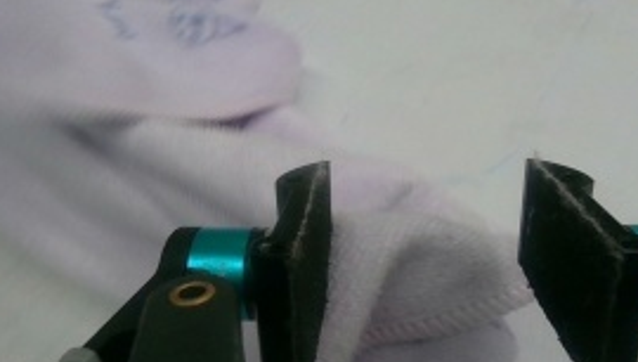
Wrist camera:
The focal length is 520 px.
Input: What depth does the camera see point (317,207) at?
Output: 9.3 centimetres
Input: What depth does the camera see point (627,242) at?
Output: 6.7 centimetres
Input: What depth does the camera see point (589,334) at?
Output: 7.4 centimetres
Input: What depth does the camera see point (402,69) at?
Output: 25.6 centimetres
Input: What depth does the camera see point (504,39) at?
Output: 26.4 centimetres
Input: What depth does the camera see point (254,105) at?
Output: 22.6 centimetres
